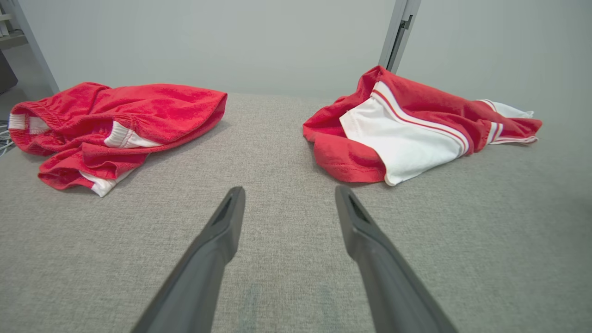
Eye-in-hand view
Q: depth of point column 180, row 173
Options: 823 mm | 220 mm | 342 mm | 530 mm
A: 220 mm
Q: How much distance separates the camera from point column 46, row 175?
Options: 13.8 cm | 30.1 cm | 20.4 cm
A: 20.4 cm
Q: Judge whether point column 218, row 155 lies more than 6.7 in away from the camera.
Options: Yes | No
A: Yes
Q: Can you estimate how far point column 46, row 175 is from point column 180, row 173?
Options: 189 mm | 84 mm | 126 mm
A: 126 mm
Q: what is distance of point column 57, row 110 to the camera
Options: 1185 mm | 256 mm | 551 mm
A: 256 mm
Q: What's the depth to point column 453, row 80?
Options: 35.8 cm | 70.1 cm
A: 70.1 cm
